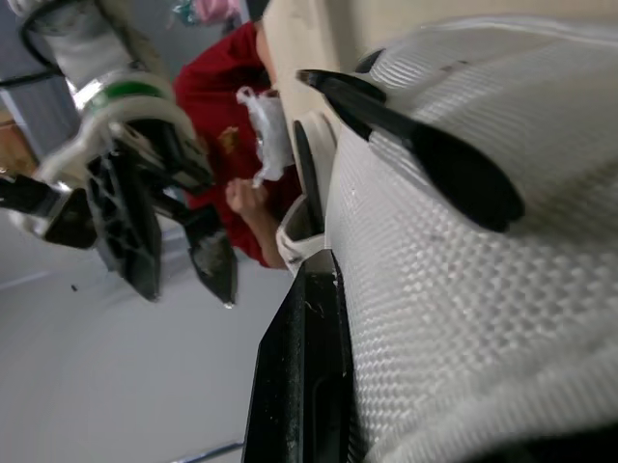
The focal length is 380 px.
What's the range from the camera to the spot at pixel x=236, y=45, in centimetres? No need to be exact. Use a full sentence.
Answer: The distance between the lens and the spot at pixel x=236, y=45 is 90 centimetres.
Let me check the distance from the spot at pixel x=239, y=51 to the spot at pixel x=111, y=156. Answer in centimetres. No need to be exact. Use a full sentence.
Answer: The actual distance between the spot at pixel x=239, y=51 and the spot at pixel x=111, y=156 is close to 84 centimetres.
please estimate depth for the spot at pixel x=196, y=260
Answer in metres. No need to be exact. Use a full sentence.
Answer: The distance between the lens and the spot at pixel x=196, y=260 is 0.18 metres.
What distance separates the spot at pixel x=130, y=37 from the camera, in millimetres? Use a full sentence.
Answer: The distance between the lens and the spot at pixel x=130, y=37 is 231 millimetres.
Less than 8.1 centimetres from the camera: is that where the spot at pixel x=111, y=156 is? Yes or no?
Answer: no
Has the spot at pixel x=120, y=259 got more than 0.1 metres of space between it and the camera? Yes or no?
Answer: yes
